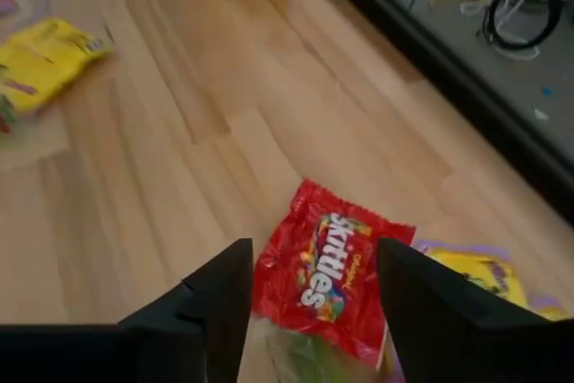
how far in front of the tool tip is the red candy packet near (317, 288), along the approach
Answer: 1.8 in
